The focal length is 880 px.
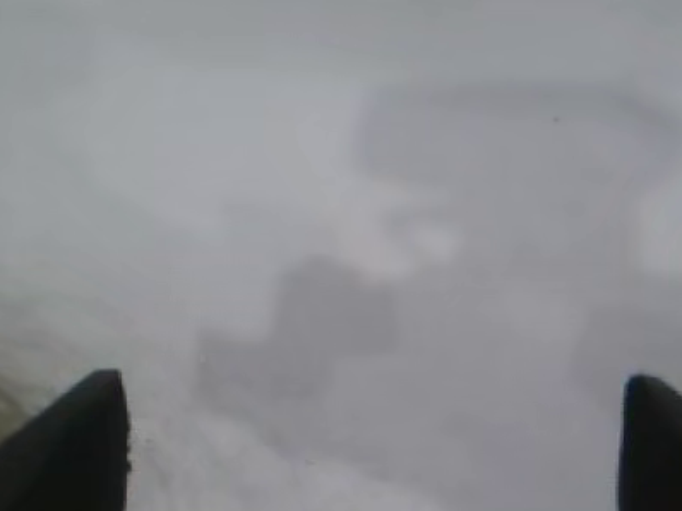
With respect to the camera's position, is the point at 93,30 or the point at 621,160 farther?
the point at 93,30

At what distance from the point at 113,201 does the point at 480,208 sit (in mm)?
114

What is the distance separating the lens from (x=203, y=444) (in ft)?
0.885

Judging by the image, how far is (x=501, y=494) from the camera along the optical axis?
25.1cm

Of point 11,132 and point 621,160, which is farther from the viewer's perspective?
point 11,132

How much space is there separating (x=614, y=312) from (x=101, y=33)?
0.178m

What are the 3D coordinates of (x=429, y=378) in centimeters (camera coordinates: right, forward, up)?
(2.6, 25.6, -3.5)

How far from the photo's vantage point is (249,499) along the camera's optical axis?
0.267 metres

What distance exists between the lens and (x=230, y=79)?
269 mm

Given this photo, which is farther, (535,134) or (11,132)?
(11,132)

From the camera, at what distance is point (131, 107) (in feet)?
0.905

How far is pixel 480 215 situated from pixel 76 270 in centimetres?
12.7

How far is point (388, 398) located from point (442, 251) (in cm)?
4.6

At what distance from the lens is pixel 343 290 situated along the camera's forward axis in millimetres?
261

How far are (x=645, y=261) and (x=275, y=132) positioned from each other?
114mm

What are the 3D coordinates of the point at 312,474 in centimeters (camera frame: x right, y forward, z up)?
(-0.8, 26.3, -6.4)

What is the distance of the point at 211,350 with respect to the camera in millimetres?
270

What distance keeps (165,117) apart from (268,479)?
114 mm

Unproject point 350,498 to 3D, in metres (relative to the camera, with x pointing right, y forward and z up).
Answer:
(0.003, 0.260, -0.070)

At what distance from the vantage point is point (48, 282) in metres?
0.281

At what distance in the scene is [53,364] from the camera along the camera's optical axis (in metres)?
0.280
